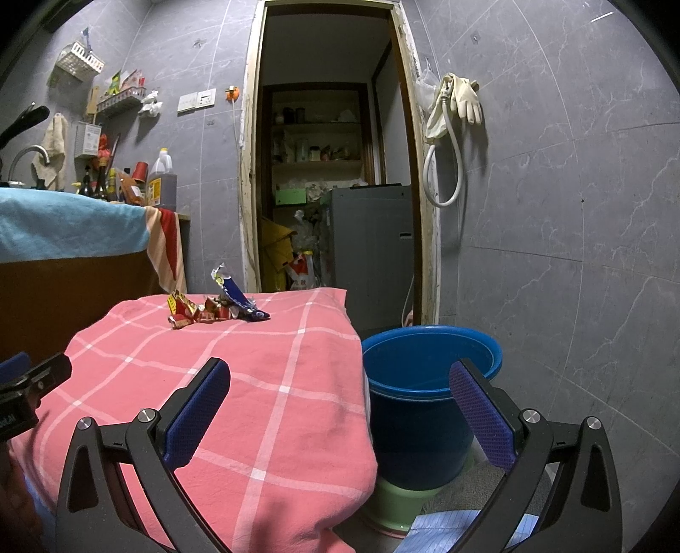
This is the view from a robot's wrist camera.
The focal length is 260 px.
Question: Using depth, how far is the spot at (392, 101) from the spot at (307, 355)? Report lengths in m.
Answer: 1.90

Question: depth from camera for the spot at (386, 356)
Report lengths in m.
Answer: 0.52

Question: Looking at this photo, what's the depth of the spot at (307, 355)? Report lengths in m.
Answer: 0.28

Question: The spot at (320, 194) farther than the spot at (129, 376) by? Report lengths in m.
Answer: 1.82

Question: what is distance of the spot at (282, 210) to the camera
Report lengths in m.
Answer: 1.99

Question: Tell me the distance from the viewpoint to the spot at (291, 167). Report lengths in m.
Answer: 2.04

